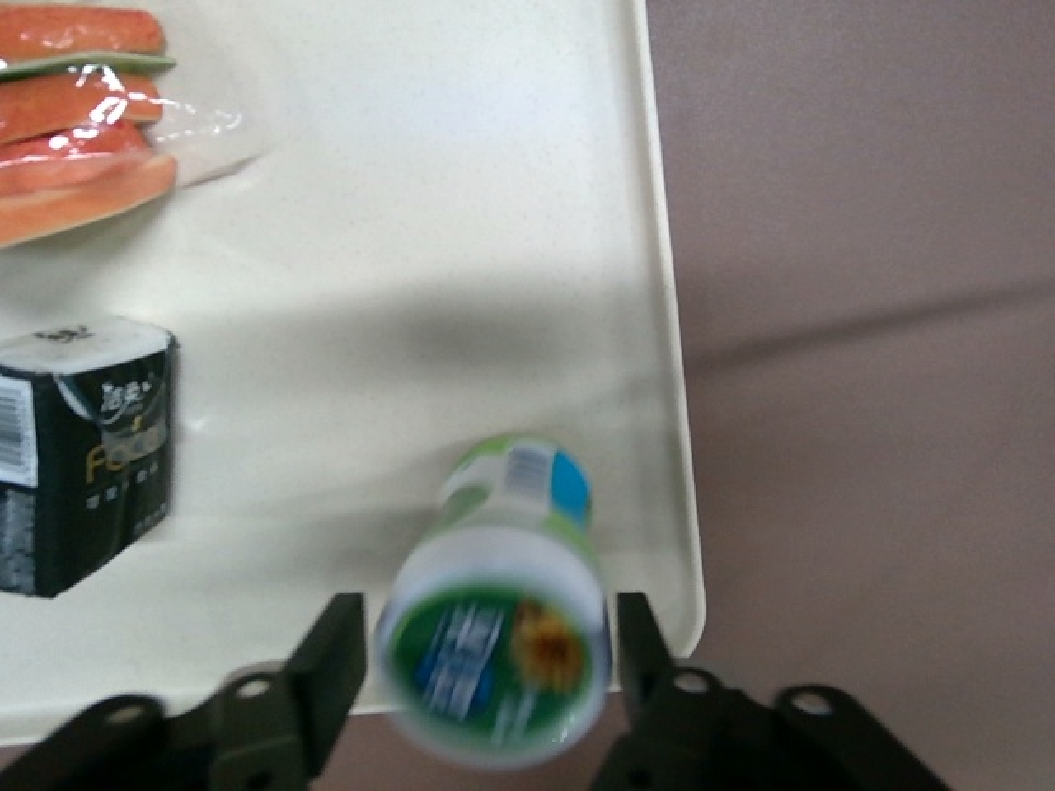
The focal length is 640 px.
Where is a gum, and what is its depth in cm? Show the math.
Location: (495, 651)
Opposite edges: (388, 600), (607, 600)
Apparent size = 607 - 388 = 219 px
Physical size ~ 5.0 cm
Depth = focal length * physical size / apparent size = 640 * 5.0 / 219 = 14.6 cm
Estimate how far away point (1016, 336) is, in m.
0.202
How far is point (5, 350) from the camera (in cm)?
17.3
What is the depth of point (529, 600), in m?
0.138
